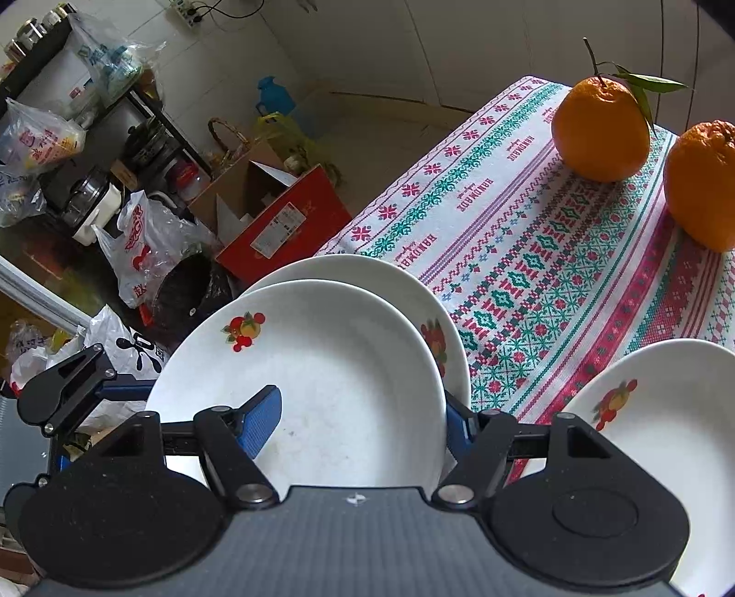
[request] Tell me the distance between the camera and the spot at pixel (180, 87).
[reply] 1089 mm
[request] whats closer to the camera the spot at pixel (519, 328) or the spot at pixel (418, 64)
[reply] The spot at pixel (519, 328)
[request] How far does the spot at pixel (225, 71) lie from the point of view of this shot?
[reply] 1162 mm
